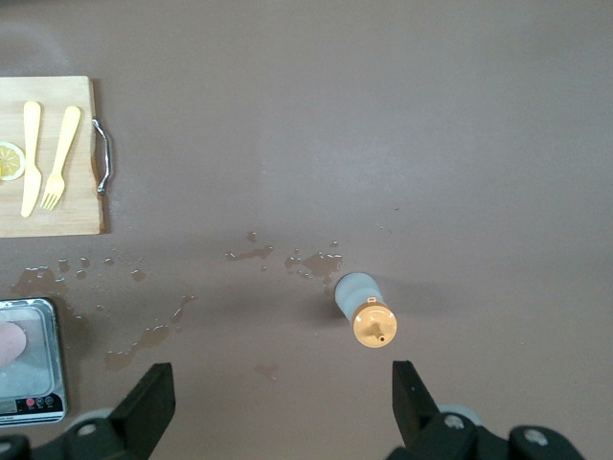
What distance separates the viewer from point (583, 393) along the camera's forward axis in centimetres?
62.8

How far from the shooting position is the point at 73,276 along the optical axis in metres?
0.595

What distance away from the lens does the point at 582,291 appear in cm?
61.2

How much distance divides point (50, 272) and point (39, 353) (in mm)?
125

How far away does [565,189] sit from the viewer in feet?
1.957

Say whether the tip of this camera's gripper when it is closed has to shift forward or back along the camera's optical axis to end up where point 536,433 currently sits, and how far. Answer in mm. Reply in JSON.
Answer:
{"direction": "back", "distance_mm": 68}

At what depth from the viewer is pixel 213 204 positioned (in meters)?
0.589

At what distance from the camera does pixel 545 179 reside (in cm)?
59.5

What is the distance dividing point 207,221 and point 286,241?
0.131m

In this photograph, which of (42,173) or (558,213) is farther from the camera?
(558,213)

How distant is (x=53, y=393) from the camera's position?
58.3cm

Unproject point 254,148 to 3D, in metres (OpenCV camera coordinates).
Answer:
(-0.086, -0.131, 0.582)

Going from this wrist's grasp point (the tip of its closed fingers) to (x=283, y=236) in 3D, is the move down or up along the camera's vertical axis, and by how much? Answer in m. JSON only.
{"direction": "up", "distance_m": 0.052}

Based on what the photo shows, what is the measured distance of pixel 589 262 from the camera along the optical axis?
23.93 inches

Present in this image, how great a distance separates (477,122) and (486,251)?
0.208 metres

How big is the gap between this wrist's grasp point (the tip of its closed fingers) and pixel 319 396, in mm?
506

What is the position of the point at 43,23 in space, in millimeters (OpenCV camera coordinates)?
(-404, -317, 560)

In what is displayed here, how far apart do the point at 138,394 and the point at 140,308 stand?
531mm

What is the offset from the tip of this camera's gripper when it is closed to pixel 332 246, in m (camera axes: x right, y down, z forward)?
(0.049, -0.035, 0.435)

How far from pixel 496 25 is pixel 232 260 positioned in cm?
55.5

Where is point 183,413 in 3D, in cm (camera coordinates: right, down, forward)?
(-21.1, 30.6, 61.9)

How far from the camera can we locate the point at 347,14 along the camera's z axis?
567mm

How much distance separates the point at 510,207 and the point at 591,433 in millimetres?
421
